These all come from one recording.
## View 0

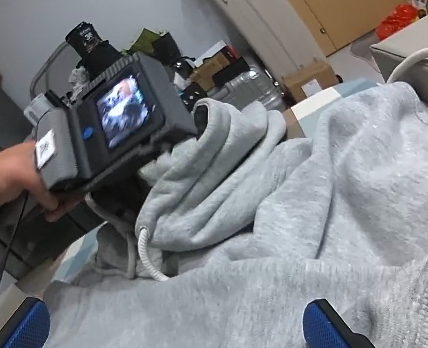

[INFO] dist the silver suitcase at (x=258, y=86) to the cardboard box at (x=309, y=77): 22.8 cm
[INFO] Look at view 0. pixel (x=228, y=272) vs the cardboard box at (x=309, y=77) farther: The cardboard box at (x=309, y=77)
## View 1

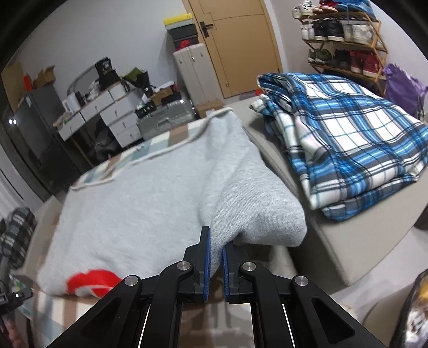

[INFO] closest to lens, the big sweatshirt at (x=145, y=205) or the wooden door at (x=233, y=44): The big sweatshirt
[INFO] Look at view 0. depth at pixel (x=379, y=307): 8.6 cm
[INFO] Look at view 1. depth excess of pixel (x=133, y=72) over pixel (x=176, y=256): 112.8 cm
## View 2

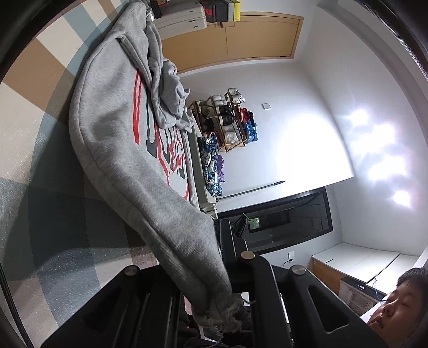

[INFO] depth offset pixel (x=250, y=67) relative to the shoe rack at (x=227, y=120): 35.9 cm
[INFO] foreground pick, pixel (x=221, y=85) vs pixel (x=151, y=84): Pixel (x=151, y=84)
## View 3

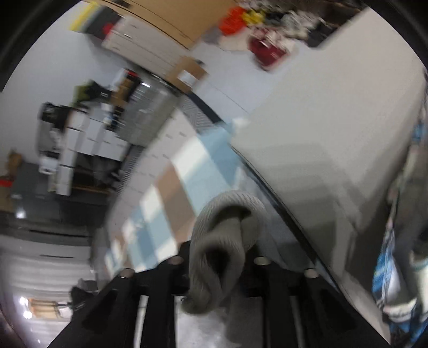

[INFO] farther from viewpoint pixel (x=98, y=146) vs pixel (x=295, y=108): Pixel (x=98, y=146)
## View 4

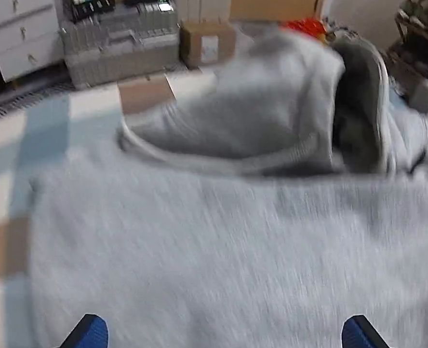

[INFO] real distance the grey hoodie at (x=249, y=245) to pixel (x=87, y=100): 25.1 cm
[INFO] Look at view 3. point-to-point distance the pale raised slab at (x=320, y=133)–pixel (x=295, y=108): 3.1 cm
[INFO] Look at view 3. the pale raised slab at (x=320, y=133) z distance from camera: 9.4 cm
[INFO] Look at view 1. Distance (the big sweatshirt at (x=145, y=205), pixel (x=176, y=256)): 9.5 cm
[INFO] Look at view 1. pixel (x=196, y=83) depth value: 135.4 cm
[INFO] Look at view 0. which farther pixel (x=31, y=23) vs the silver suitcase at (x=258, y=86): Pixel (x=31, y=23)
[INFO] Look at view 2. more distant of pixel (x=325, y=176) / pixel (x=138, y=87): Pixel (x=325, y=176)
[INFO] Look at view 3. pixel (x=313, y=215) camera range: 9.2 cm
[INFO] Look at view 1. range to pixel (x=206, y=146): 28.6 cm
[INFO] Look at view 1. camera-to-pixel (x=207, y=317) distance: 12.9 cm
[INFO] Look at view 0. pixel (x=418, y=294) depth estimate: 8.0 cm
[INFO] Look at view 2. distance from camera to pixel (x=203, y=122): 154.4 cm
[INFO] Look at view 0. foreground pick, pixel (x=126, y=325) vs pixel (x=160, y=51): Pixel (x=126, y=325)
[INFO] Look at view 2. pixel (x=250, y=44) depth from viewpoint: 154.2 cm
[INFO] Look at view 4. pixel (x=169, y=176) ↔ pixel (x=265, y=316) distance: 12.5 cm
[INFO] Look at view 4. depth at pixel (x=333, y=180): 23.4 cm
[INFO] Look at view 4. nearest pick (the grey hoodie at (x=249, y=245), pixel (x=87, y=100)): The grey hoodie at (x=249, y=245)
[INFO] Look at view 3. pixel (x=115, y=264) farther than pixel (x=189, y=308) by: 30.0 cm
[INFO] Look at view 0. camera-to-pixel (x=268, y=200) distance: 18.1 cm
